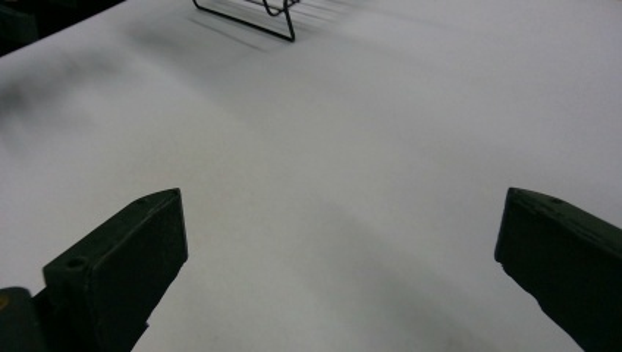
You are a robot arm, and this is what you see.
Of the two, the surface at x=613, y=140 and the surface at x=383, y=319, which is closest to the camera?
surface at x=383, y=319

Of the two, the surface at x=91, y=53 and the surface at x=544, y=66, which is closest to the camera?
surface at x=544, y=66

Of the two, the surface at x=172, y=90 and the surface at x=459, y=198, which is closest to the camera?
surface at x=459, y=198

